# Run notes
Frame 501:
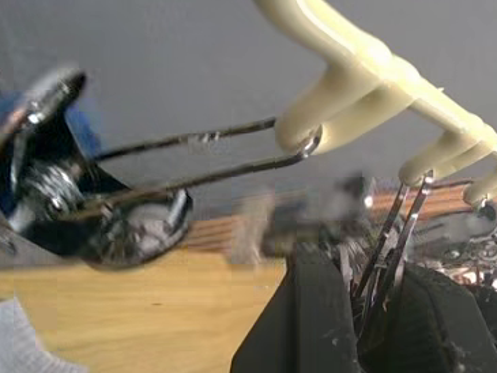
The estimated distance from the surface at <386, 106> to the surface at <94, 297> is thirty-two centimetres.
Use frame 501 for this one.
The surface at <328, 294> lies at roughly eight centimetres from the camera.
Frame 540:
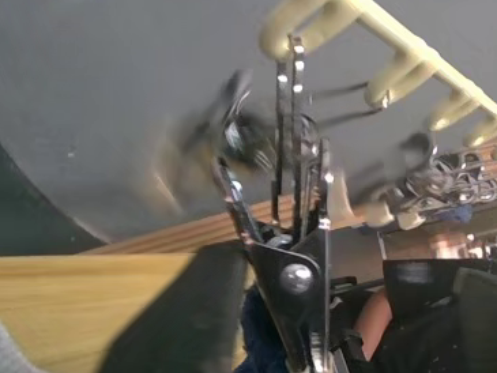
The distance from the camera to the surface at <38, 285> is thirty-three centimetres.
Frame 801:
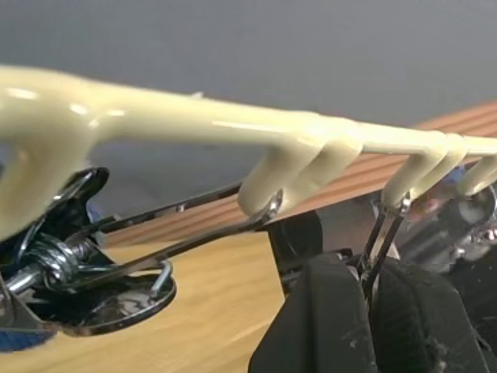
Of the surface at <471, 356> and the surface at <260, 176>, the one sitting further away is the surface at <260, 176>.
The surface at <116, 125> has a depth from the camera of eight centimetres.
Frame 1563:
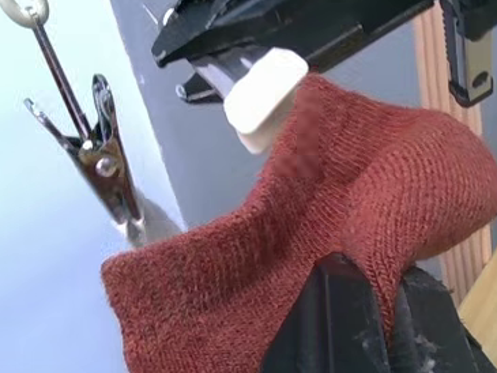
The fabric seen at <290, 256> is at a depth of ten centimetres.
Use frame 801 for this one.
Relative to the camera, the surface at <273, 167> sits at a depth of nine centimetres.
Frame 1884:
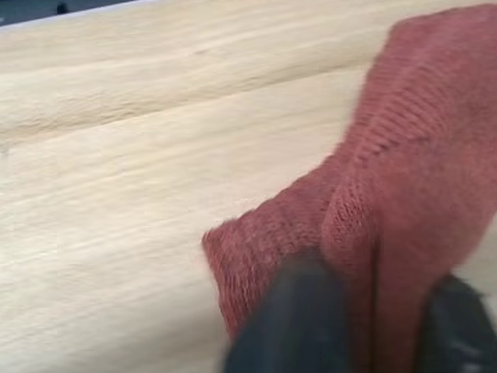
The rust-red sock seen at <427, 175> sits eight centimetres from the camera.
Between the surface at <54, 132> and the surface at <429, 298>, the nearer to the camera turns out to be the surface at <429, 298>.
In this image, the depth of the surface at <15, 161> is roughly thirteen centimetres.
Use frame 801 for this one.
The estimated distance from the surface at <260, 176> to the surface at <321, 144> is one centimetre.
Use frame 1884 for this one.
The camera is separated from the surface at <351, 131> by eleven centimetres.
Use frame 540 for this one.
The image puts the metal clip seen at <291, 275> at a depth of ten centimetres.
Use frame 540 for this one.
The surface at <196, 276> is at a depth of nine centimetres.
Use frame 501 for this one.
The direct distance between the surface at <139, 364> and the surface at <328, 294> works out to thirty-four centimetres.
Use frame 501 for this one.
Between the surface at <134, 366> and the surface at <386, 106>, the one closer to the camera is the surface at <386, 106>.
